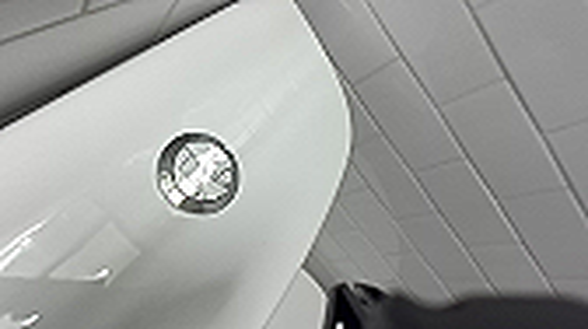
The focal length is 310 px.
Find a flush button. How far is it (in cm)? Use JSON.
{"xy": [197, 173], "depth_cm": 21.5}
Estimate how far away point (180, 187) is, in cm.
20.5
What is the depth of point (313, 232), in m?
0.27
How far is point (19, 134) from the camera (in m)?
0.16
